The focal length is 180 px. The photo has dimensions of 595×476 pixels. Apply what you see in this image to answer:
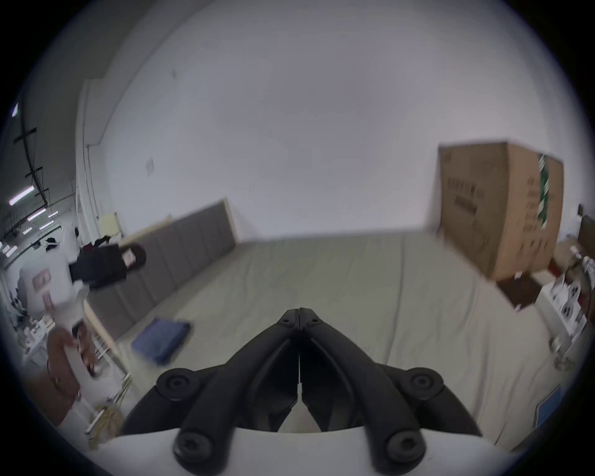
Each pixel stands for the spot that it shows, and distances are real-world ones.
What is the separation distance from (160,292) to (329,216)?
1109 millimetres

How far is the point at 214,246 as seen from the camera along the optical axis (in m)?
1.152

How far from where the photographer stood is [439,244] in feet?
2.442

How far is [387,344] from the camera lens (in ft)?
1.199

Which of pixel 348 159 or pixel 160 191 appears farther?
pixel 160 191

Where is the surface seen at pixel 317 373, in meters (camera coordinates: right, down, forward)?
(0.010, 0.066, 0.070)

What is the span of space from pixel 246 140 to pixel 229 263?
2.797ft

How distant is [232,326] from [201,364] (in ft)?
0.585

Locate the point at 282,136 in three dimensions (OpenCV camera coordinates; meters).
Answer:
(-0.094, -0.656, 1.008)

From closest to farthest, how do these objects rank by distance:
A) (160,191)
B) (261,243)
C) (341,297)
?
(341,297)
(261,243)
(160,191)

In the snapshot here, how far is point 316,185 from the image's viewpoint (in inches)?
42.37

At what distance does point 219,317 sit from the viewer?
588 mm

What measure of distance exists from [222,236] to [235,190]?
0.365 m

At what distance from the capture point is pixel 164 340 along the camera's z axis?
1.472ft

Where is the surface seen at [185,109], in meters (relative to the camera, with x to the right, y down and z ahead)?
(-1.003, -1.151, 1.084)

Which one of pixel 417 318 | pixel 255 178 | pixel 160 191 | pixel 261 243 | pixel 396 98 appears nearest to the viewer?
pixel 417 318

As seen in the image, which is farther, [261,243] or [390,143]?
[261,243]

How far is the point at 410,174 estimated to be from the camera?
0.864 metres

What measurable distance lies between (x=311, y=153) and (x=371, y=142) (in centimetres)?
36.6

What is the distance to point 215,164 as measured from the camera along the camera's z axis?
1.226 metres

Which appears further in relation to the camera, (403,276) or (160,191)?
(160,191)

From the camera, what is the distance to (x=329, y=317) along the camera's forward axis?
51.5 centimetres

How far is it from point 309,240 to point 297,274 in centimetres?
39.4
